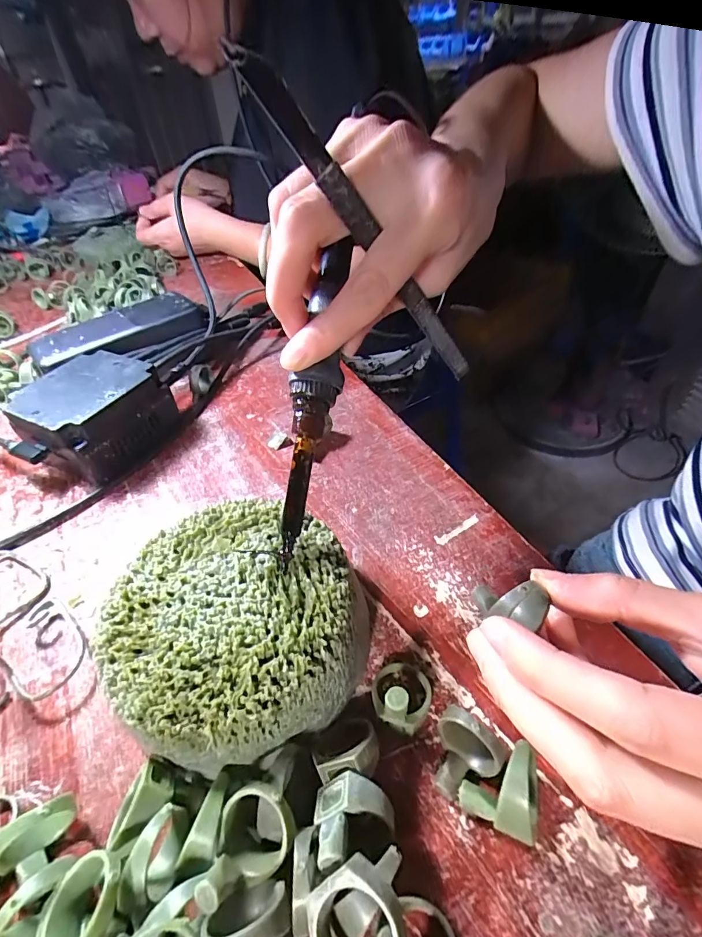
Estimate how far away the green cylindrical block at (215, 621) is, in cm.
17.8
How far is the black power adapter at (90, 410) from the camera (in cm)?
29.2
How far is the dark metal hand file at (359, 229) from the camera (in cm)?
16.8
